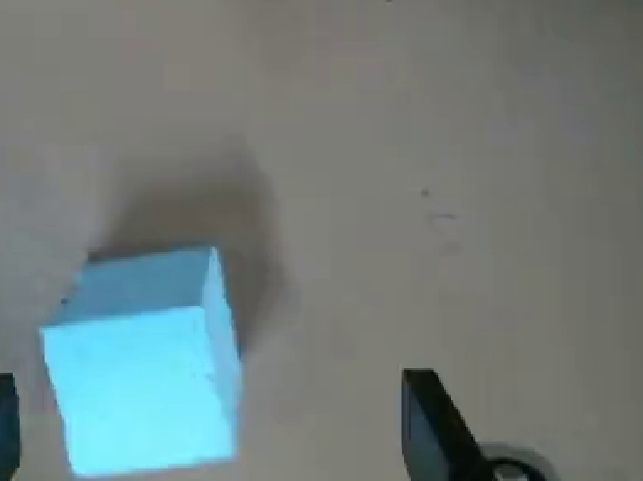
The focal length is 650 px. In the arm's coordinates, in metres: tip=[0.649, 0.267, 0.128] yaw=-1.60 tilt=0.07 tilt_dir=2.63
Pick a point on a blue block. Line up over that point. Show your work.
Blue block: pixel (142, 345)
Going straight down, the gripper lands at: (240, 225)
Error right in the picture ≈ -0.032 m
Error up in the picture ≈ -0.027 m
Picture right, in the arm's axes = (cos(yaw), sin(yaw)) = (cos(-1.60), sin(-1.60)) = (-0.029, -1.000)
Picture up, in the arm's axes = (-sin(yaw), cos(yaw)) = (1.000, -0.029)
Move = error right · picture right + error up · picture up = -0.032 · (-0.029, -1.000) + (-0.027) · (1.000, -0.029) = (-0.026, 0.033) m
Target = tip + move = (0.649, 0.267) + (-0.026, 0.033) = (0.623, 0.300) m
Distance to move = √((-0.026)² + 0.033²) = 0.042 m
Lined up already (within 0.02 m)? 0.042 ≥ 0.02, so no
